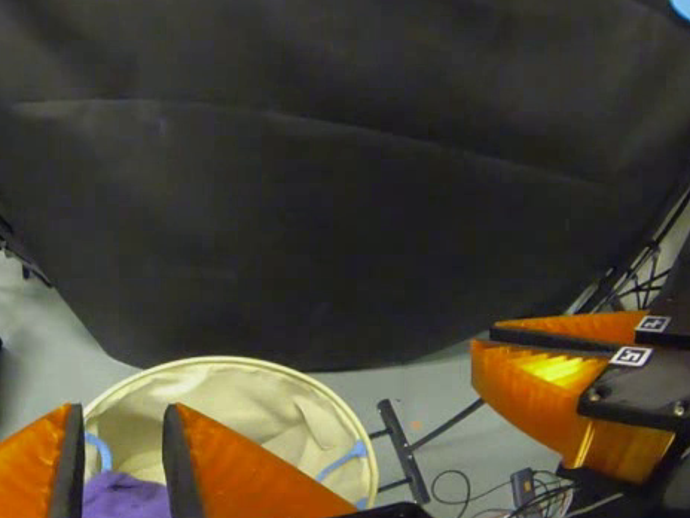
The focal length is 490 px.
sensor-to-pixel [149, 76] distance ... 509 mm
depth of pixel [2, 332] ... 809 mm
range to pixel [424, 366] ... 1085 mm
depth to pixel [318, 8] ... 500 mm
